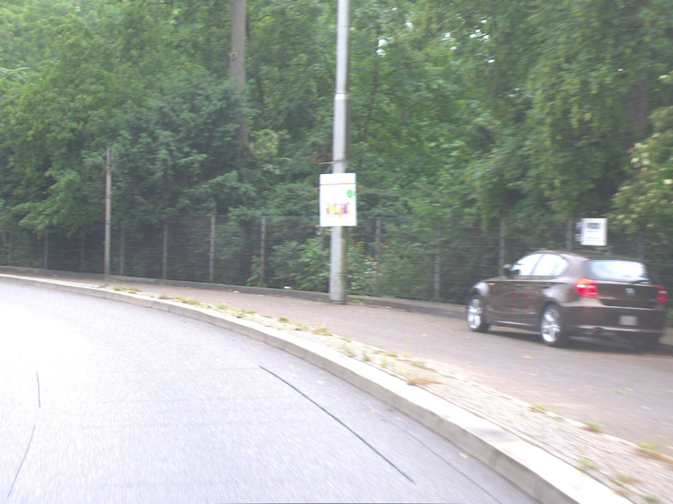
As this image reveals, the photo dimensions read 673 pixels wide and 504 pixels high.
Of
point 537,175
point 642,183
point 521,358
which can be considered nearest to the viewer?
point 521,358

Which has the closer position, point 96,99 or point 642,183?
point 642,183

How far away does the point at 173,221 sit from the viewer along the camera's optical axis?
1675 inches

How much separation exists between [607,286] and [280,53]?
120 feet

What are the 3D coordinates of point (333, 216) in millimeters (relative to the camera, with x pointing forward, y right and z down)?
(32728, -73, -804)

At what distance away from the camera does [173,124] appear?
42.2 meters

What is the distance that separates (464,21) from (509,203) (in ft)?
13.2

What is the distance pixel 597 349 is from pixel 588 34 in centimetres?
731

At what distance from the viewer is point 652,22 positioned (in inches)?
1181

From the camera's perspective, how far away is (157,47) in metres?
47.5

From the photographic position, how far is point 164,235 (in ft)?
146

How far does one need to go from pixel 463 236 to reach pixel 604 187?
7280mm

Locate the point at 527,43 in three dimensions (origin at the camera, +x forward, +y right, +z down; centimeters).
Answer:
(2997, 397, -432)

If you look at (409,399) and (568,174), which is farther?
(568,174)

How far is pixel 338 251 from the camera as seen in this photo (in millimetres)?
36389

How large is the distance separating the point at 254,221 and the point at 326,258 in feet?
11.1

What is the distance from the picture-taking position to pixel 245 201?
4241 centimetres

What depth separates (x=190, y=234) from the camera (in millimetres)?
43435

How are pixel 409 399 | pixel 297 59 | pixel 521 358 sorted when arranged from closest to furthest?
pixel 409 399
pixel 521 358
pixel 297 59

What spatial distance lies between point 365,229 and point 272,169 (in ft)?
19.9

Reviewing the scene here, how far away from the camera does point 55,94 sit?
4456cm

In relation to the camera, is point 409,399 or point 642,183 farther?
point 642,183

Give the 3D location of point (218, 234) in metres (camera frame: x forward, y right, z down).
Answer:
(42.11, -3.46, -0.51)
